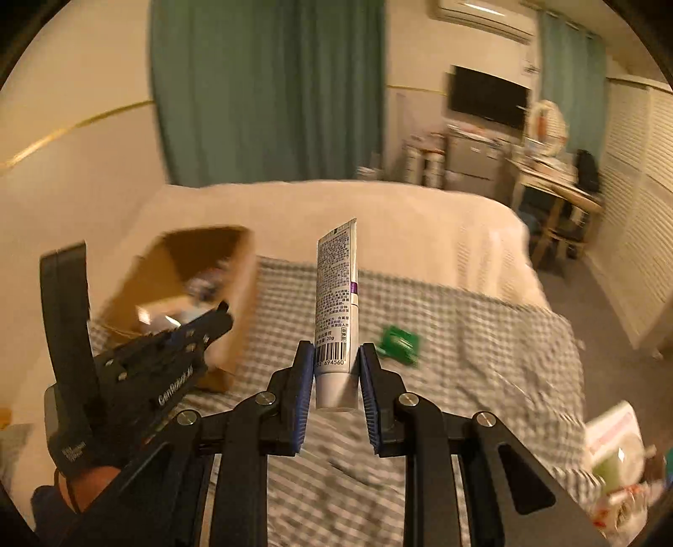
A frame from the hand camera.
### Camera-to-spot at pixel column 294, row 168 range? No need to be exact.
259 cm.

### Can you estimate how far the spot at pixel column 469, row 265 is from the spot at pixel column 165, row 280? No need to be exact.
71 cm.

### Which of the spot at pixel column 469, row 265 or the spot at pixel column 165, row 280 is the shorter distance from the camera?
The spot at pixel column 165, row 280.

### Tell me the distance from the camera to the spot at pixel column 214, row 143. No need to be exact.
131 cm.

